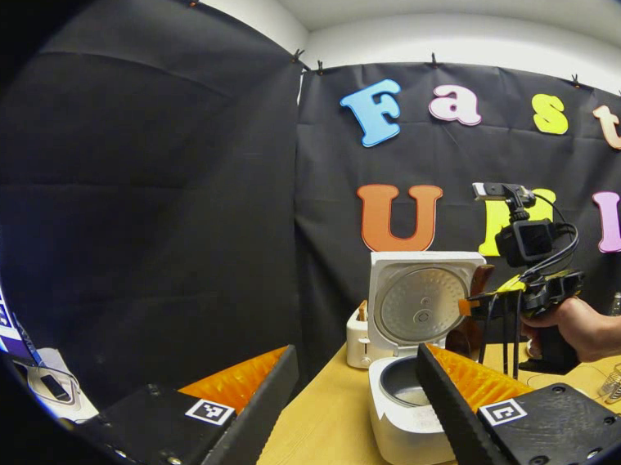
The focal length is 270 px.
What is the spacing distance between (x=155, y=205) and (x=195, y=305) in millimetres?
323

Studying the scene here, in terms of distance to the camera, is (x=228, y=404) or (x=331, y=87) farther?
(x=331, y=87)

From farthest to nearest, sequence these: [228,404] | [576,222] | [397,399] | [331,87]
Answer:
[331,87], [576,222], [397,399], [228,404]

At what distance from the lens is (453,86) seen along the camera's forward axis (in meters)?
0.80

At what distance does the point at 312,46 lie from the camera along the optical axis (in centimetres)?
109.8

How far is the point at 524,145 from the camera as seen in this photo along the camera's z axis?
687 mm

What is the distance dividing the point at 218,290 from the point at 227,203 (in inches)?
11.40

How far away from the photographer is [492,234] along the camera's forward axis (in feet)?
2.44

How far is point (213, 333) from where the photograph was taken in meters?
0.69

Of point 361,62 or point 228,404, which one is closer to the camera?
point 228,404

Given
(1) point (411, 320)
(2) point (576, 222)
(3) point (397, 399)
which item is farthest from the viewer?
(2) point (576, 222)

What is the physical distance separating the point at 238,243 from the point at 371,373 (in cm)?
56.9

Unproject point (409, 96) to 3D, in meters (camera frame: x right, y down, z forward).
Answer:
(0.370, -0.641, 0.873)

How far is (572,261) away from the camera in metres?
0.60

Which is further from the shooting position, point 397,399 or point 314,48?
point 314,48

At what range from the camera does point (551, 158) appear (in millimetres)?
636

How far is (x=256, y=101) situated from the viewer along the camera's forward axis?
0.81 meters

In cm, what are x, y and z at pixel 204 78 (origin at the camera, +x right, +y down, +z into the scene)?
(-36.4, -53.2, 63.6)

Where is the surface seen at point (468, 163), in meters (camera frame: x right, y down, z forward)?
(0.559, -0.292, 0.790)

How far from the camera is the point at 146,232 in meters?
0.58

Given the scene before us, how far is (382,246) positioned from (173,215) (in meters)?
0.68

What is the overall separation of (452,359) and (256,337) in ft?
2.65

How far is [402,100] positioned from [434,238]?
643 millimetres
